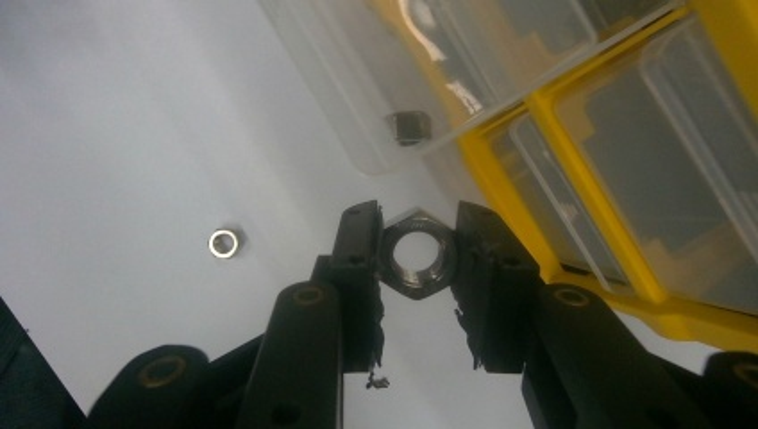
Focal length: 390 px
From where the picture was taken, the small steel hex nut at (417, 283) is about 0.110 meters away.
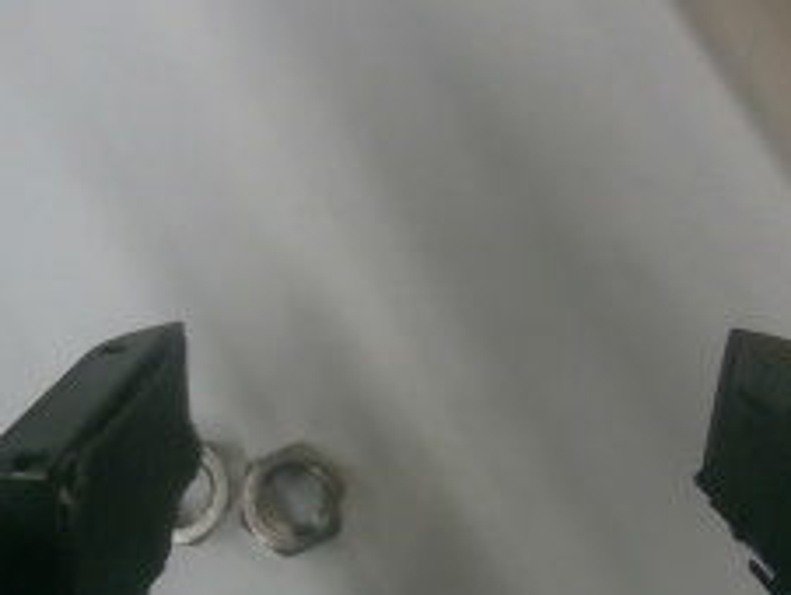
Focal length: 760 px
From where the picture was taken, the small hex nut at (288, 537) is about 0.157 meters away.
